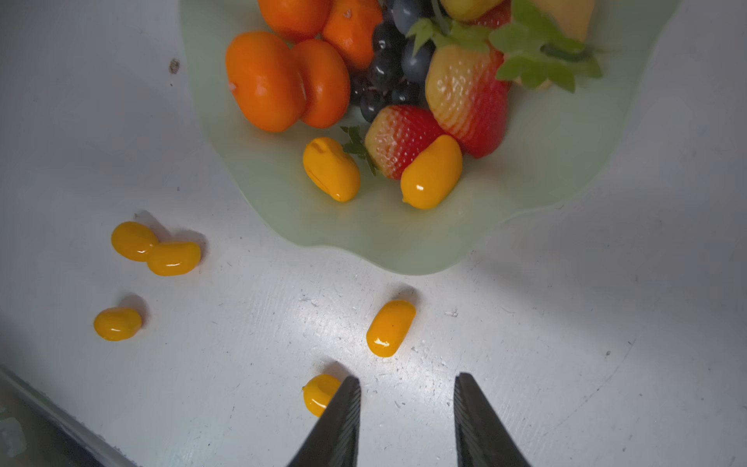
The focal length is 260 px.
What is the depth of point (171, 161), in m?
0.21
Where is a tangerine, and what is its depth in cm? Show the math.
Position in the image: (265, 81)
Edges: (233, 95), (297, 66)
Apparent span = √((297 − 233)² + (95 − 66)²) = 70 px
Actual span ≈ 3.5 cm
Depth = focal length × actual span / apparent span = 260 × 3.5 / 70 = 13.0 cm
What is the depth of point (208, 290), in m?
0.21
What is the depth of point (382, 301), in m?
0.18
